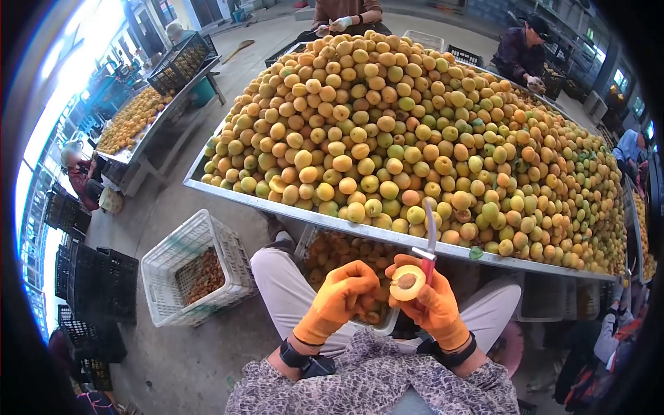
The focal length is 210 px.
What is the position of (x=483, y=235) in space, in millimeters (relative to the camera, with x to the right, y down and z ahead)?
(375, 73, 458)

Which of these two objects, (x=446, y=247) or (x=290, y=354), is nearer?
(x=290, y=354)

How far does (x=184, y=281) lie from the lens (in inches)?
33.33

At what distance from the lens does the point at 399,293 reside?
259 mm

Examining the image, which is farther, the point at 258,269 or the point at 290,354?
the point at 258,269

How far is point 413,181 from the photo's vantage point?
50.9cm

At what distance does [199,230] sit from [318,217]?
2.142 ft

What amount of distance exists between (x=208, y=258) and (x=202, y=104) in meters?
1.20

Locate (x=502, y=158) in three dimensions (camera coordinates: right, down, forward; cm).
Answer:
(42.3, -12.7, 42.3)

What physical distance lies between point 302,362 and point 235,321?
2.311 ft

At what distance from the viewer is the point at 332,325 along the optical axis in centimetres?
28.3

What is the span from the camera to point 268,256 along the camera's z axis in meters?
0.49

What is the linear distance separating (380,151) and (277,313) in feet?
1.58

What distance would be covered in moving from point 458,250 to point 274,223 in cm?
75.6

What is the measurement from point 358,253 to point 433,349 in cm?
44.7

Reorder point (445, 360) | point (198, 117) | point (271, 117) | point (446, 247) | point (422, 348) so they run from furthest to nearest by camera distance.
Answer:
point (198, 117), point (271, 117), point (446, 247), point (422, 348), point (445, 360)

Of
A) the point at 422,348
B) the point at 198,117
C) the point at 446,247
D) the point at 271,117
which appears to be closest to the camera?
the point at 422,348

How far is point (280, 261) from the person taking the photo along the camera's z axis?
1.613 ft

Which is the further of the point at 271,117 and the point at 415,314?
the point at 271,117

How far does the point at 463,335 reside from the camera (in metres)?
0.25

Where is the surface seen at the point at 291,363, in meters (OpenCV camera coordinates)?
(-0.079, 0.252, 0.267)

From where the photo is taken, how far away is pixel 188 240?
768 millimetres

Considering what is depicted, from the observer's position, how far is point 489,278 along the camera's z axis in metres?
0.55
